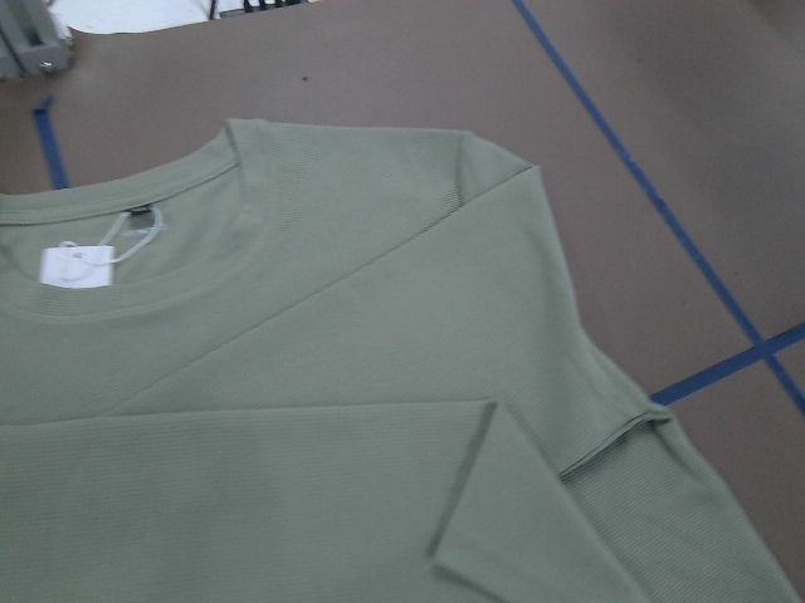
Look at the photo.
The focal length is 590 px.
**Longest side of the white tag at (63, 269) — how long?**
close to 1.6 inches

**Compute the norm of the vector from the ribbed neckline at (235, 147) to the white tag at (63, 269).**
Roughly 5.4 inches in a straight line.

**Is the ribbed neckline at (235, 147) farther from the camera than the cloth at (340, 392), or is it the other way around?**
The ribbed neckline sits farther back.

